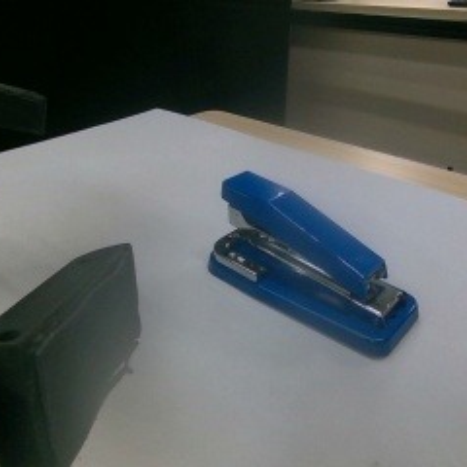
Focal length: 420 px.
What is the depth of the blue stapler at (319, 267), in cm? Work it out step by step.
Real span: about 12.8 cm
Edges: (233, 223), (416, 318)
Span in the image = sqrt((416 - 233)^2 + (318 - 223)^2) = 206 px
Depth = focal length * real span / span in the image = 420 * 12.8 / 206 = 26.1 cm
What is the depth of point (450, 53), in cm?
130.4
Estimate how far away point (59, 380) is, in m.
0.062
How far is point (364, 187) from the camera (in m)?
0.387
